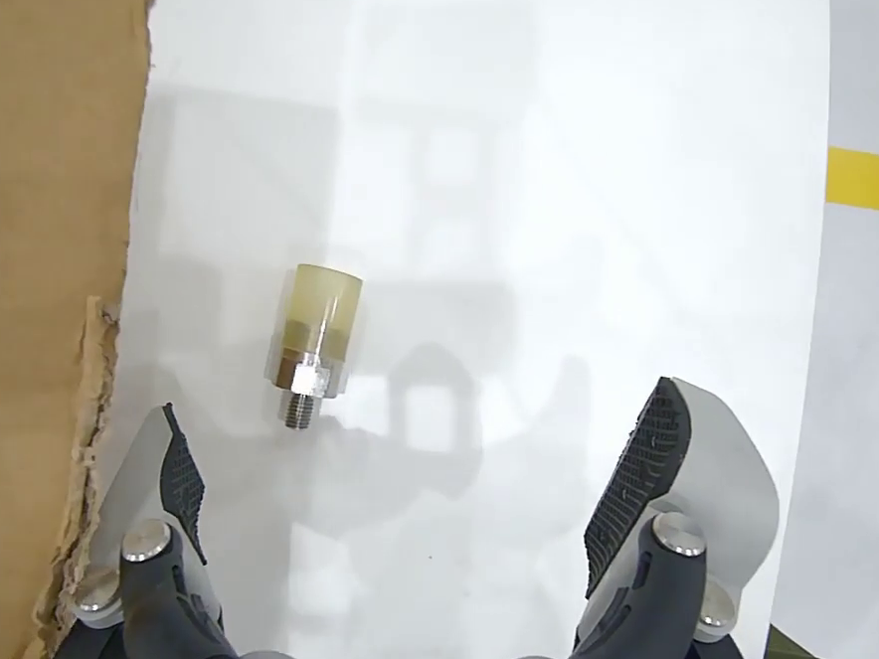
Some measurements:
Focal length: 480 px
What's the distance from my viewpoint to the white table at (505,65) in centimetres?
Answer:
18.5 centimeters.
What gripper opening do I need for the small amber-capped threaded steel fitting at (314,342) in centimetres?
Answer:
2.4 centimeters.
Tell me how long the small amber-capped threaded steel fitting at (314,342) is, end to end. Give it in centimetres.
Answer:
6.2 centimeters.
How far from the camera would you say the small amber-capped threaded steel fitting at (314,342) is in centimetres?
Answer:
17.6 centimeters.
What's the distance between the white table at (505,65) and the small amber-capped threaded steel fitting at (314,342) in centimetres?
Answer:
13.6 centimeters.
